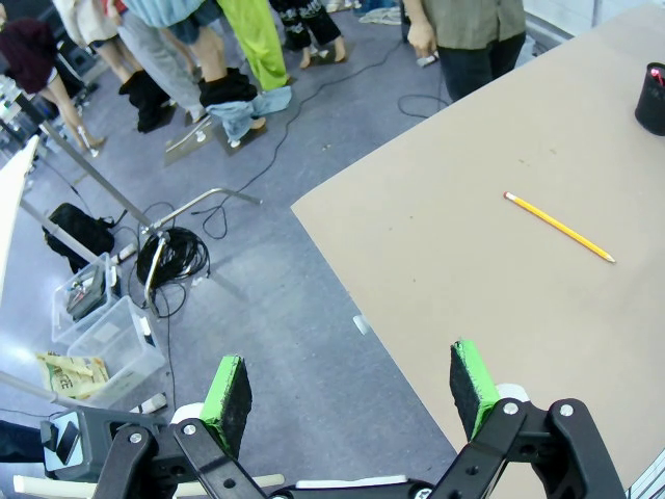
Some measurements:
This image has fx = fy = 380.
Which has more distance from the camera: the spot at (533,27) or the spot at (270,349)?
the spot at (533,27)
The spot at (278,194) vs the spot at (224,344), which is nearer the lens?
the spot at (224,344)
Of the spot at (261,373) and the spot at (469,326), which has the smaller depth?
the spot at (469,326)
